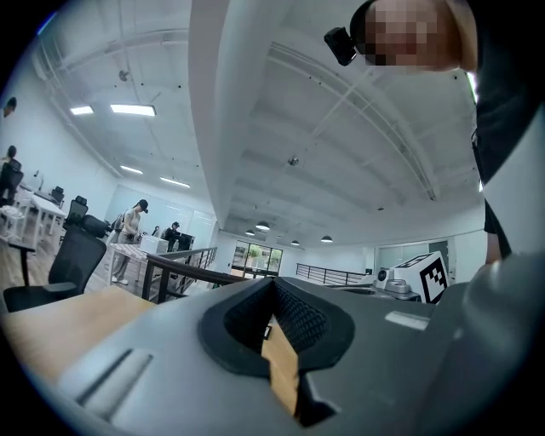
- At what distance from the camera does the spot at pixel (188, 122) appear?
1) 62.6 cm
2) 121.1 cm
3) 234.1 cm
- 3
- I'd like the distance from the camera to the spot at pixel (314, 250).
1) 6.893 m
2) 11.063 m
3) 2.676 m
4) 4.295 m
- 1
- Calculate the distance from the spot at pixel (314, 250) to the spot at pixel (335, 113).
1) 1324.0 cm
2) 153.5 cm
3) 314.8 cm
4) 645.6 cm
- 4
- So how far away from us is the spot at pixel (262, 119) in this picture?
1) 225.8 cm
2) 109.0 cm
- 1
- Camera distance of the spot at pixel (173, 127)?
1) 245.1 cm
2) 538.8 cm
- 1
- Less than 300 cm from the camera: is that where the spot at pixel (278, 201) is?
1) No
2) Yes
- 1
